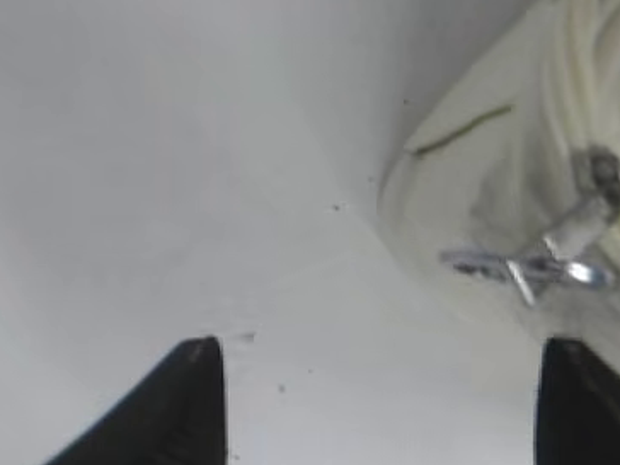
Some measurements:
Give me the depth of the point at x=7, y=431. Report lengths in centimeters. 24.6 centimeters
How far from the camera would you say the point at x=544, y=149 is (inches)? 5.5 inches
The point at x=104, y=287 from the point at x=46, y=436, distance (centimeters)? 4.4 centimeters
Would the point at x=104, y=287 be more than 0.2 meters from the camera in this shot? Yes
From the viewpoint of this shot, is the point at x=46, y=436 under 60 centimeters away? Yes
